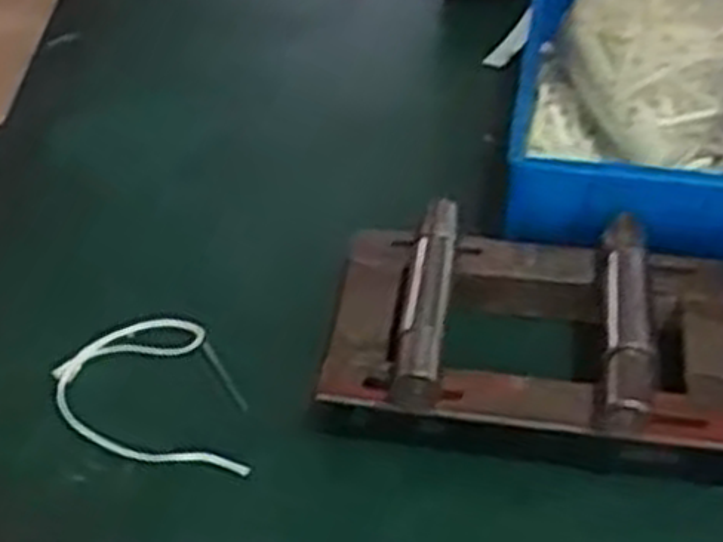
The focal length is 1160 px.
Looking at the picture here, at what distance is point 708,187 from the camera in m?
0.62

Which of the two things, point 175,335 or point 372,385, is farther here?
point 175,335

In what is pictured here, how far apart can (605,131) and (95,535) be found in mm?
365

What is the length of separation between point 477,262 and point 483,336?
4.1 centimetres

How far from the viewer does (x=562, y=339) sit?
61.9 cm

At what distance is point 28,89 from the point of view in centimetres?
89.3

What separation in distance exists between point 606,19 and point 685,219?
134 mm

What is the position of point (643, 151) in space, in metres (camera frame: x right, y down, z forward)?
(0.159, -0.067, 0.682)

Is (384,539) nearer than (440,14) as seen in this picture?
Yes

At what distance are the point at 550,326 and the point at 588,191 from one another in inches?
2.94

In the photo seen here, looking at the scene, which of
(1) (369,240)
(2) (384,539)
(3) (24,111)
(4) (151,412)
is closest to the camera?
(2) (384,539)

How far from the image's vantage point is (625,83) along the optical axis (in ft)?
2.21

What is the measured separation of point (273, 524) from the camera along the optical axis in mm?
524

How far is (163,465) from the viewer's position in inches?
21.73

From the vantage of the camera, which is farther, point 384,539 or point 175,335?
point 175,335

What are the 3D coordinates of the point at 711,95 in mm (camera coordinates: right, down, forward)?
(191, -96, 663)

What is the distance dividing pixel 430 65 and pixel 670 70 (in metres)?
0.24

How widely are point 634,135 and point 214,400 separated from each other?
0.28 m

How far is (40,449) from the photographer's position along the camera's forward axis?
1.852 ft

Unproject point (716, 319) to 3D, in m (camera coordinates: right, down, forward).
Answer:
(0.176, 0.024, 0.601)

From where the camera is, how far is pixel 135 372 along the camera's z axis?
1.960 ft

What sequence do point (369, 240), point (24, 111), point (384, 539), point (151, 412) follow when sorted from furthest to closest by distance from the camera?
point (24, 111) → point (369, 240) → point (151, 412) → point (384, 539)

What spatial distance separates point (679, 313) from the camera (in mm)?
612
